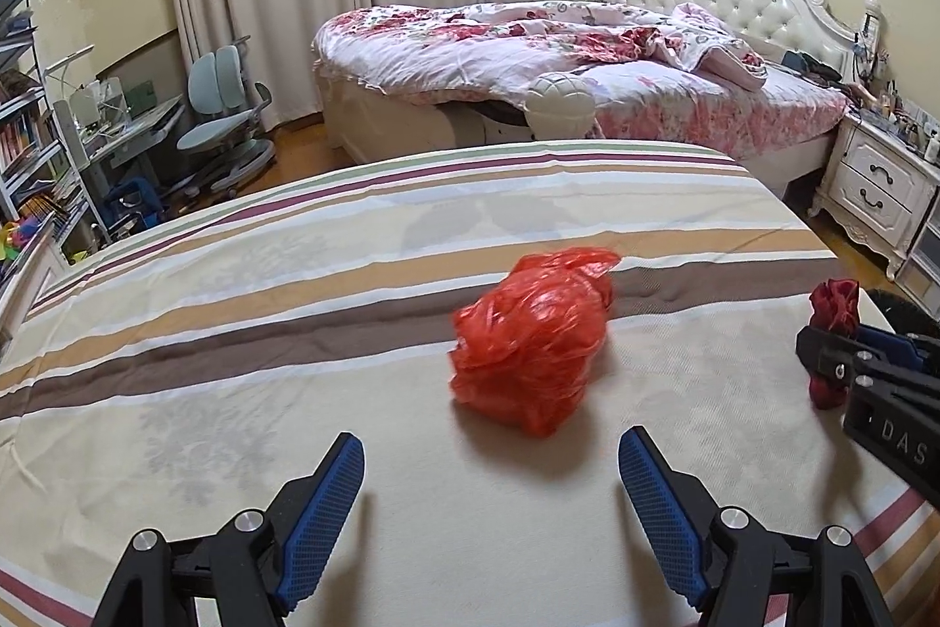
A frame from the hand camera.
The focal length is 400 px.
the orange plastic bag near [533, 338] estimated length: 64 mm
the orange plastic bag near [533, 338]_width: 42 mm
